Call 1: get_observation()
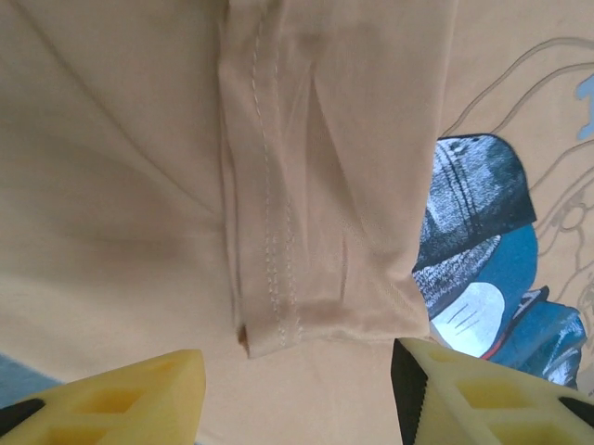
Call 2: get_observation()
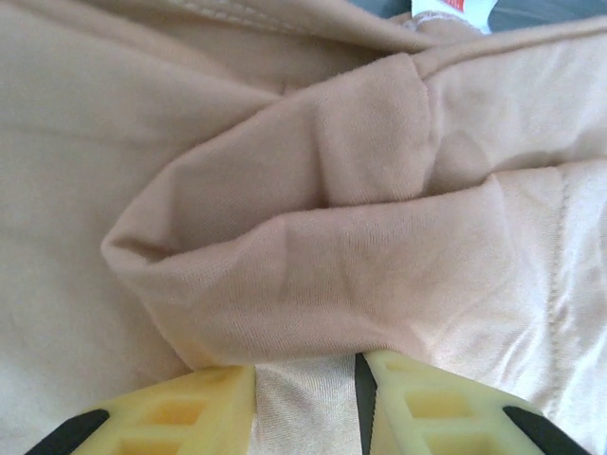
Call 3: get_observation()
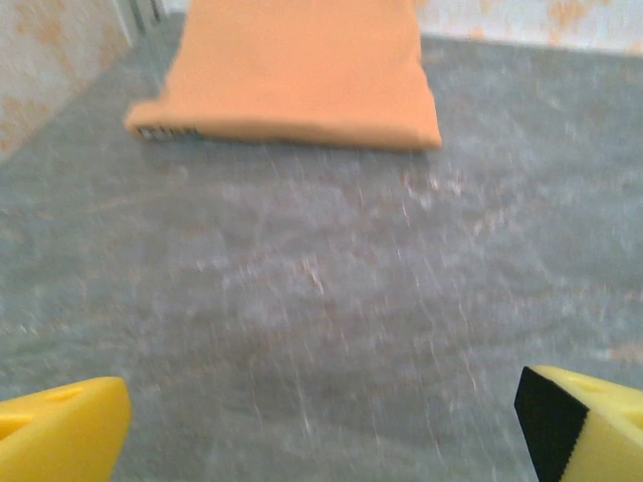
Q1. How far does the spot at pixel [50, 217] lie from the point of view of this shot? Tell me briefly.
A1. Maybe 23.2 centimeters.

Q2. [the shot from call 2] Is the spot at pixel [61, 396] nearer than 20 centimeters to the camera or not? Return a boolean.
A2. true

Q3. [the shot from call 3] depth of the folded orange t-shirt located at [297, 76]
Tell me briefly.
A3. Around 28.0 centimeters.

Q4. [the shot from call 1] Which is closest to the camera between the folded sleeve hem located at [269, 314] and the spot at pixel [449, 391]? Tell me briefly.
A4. The spot at pixel [449, 391] is nearer.

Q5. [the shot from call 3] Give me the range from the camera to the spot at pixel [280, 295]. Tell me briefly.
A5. 19.7 centimeters, roughly.

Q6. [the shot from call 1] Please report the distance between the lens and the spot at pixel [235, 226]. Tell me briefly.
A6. Around 11.9 centimeters.

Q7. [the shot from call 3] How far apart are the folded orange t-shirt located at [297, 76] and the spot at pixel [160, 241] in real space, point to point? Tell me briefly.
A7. Best guess: 15.1 centimeters.

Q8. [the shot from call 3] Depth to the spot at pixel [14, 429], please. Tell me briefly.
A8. It's 7.2 centimeters away.

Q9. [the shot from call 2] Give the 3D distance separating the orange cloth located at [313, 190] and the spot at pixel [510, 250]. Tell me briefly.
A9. Somewhere around 5.9 centimeters.

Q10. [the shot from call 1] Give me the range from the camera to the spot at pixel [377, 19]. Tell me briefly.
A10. That's 10.8 centimeters.

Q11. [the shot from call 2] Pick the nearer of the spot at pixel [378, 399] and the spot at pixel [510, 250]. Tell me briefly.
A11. The spot at pixel [378, 399] is the nearer one.

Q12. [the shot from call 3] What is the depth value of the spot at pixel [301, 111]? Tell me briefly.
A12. Around 25.4 centimeters.

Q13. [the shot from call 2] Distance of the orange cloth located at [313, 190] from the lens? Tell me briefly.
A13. Around 9.0 centimeters.

